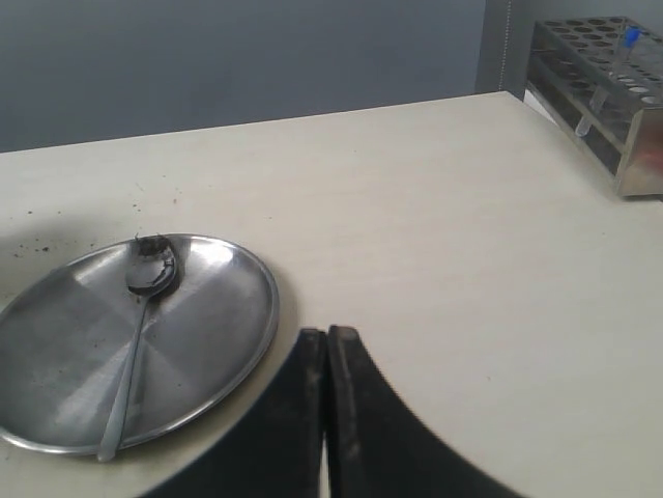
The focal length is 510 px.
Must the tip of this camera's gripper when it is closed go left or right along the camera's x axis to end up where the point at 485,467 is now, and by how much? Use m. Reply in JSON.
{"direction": "right", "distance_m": 0.084}

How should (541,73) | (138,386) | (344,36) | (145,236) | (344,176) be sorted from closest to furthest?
(138,386)
(145,236)
(344,176)
(541,73)
(344,36)

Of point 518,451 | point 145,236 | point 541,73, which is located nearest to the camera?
point 518,451

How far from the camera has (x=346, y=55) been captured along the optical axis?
0.937 meters

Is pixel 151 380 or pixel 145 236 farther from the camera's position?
pixel 145 236

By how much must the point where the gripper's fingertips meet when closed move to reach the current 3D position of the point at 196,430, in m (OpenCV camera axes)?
(-0.079, 0.088, 0.184)

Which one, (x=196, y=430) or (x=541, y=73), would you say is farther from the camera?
(x=541, y=73)

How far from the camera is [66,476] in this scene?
0.938 feet

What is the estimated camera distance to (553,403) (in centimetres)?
30.8

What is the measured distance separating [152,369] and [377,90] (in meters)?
0.764

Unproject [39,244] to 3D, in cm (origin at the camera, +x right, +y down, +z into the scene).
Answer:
(-26.6, 1.6, 47.2)

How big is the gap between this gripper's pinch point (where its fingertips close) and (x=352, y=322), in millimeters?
253

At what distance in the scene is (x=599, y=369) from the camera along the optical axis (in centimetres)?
32.6

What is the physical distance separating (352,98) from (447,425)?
77.3 centimetres

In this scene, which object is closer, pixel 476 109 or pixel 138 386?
pixel 138 386

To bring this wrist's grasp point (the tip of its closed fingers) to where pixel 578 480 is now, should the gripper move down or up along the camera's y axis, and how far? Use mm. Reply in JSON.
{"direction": "down", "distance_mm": 101}

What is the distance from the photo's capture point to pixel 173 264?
412 mm

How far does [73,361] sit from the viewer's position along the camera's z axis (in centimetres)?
34.8

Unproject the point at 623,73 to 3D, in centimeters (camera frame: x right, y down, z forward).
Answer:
(28.0, -14.6, 49.2)

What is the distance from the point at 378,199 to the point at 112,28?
602 millimetres

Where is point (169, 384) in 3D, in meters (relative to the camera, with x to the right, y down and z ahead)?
(-0.103, 0.101, 0.329)

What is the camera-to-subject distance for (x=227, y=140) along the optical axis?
2.069 feet

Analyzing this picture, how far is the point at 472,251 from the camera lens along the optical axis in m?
0.429

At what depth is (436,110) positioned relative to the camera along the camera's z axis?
26.38 inches

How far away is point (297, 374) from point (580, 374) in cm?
29.1

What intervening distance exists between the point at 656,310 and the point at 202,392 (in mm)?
315

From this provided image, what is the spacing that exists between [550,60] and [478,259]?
32.7 centimetres
